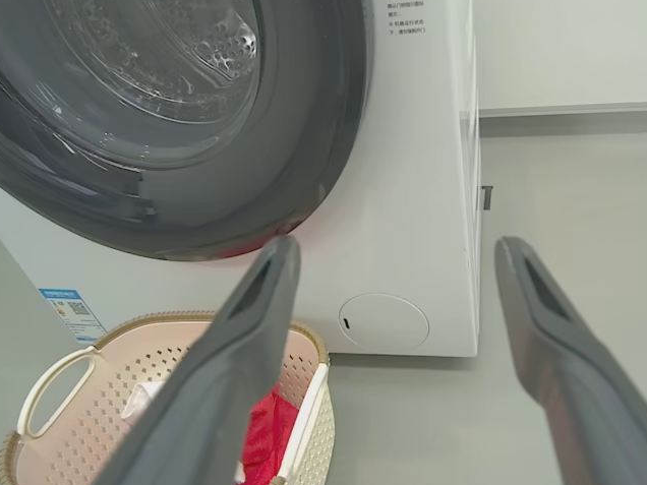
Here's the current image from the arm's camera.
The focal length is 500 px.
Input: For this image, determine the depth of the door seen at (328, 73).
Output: Somewhere near 35.5 cm.
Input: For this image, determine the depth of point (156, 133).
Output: Somewhere near 52.1 cm.
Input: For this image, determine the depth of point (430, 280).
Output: Somewhere near 51.1 cm.
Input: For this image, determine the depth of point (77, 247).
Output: Somewhere near 61.0 cm.
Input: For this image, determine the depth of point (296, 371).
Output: Somewhere near 56.0 cm.
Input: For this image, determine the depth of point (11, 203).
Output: Somewhere near 59.1 cm.
